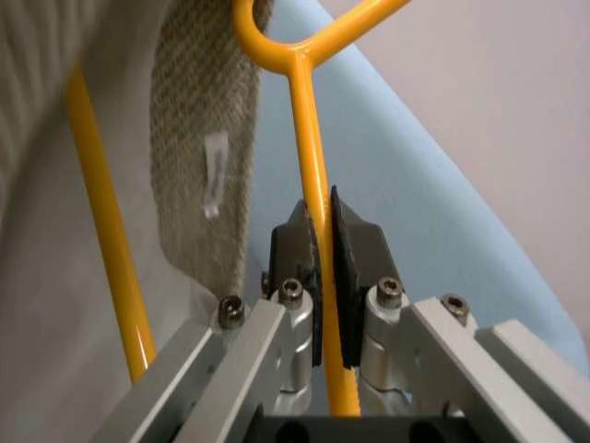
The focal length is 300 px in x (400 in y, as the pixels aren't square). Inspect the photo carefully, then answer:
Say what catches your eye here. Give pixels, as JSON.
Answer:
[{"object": "white label", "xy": [214, 175]}]

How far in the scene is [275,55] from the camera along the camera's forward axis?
0.438 ft

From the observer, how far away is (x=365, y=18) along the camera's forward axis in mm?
145
